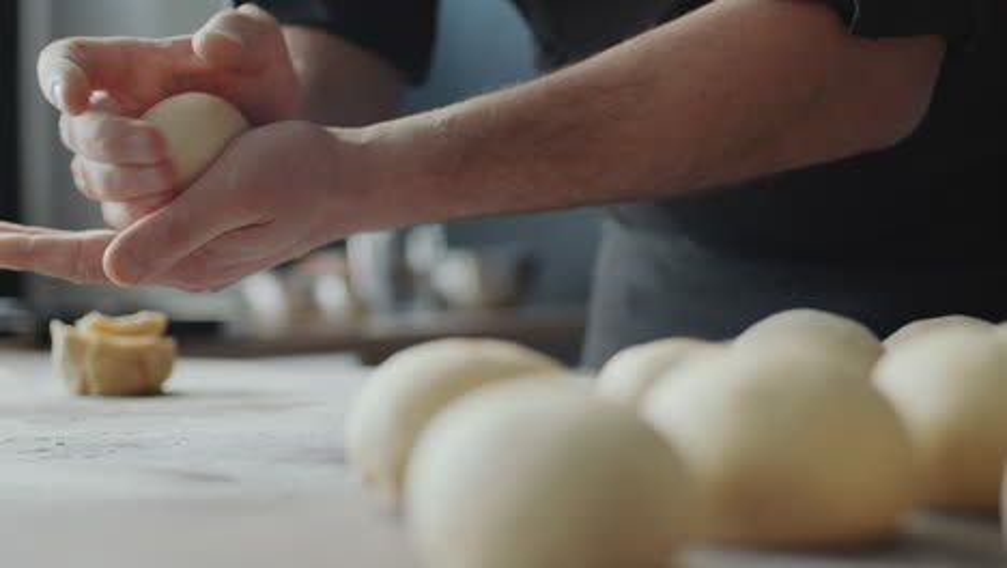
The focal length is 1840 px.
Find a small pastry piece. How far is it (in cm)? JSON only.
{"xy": [112, 353], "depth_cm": 82.6}
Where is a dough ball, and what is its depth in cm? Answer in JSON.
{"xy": [788, 450], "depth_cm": 51.4}
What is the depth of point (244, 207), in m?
0.772
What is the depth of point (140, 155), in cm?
78.4
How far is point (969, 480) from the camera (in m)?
0.552
